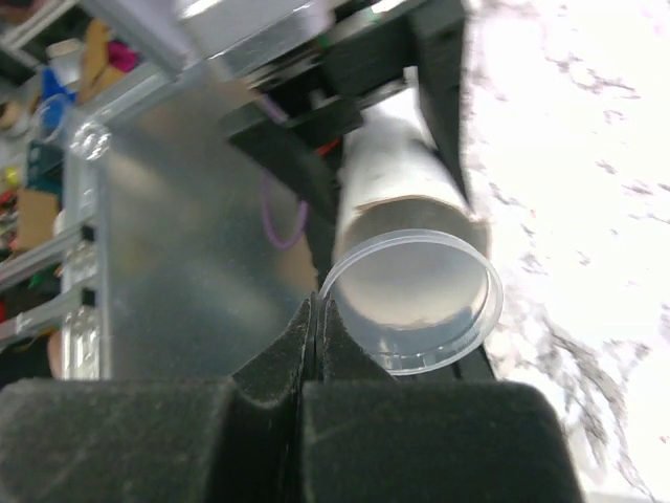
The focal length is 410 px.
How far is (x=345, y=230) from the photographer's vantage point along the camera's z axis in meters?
0.171

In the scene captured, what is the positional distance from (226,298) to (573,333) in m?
0.404

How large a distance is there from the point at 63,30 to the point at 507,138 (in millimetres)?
2367

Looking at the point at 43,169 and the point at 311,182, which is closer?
the point at 311,182

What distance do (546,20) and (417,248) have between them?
1.445 feet

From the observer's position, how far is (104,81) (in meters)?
1.520

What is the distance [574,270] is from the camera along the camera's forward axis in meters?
0.388

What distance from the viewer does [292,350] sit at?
95 mm

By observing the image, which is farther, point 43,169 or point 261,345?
point 43,169

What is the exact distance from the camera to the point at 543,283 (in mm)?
396

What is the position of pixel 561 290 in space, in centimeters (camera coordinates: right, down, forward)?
(21.3, 3.5, 38.8)

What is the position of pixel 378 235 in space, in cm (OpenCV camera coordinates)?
(1.7, -0.8, 17.1)

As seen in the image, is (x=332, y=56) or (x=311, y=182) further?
(x=311, y=182)

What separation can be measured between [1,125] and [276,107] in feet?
9.385

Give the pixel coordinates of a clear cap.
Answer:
(414, 304)

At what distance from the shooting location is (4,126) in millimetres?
2277

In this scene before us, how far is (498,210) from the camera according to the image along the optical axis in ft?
1.419

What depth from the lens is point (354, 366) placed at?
0.279ft
